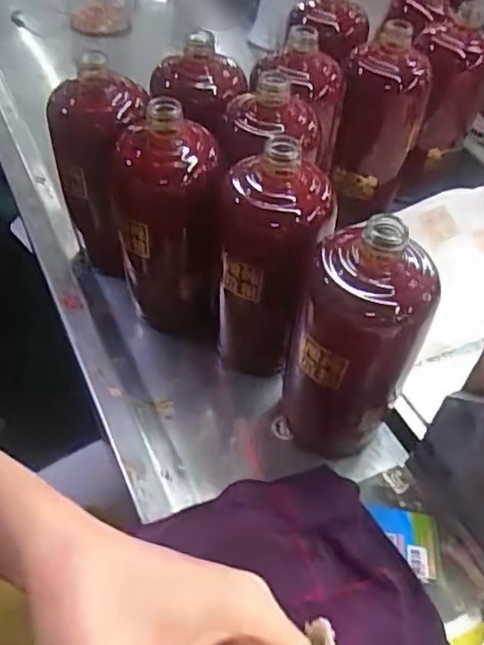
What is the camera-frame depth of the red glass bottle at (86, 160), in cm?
52.6
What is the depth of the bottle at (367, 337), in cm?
40.5
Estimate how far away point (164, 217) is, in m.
0.446
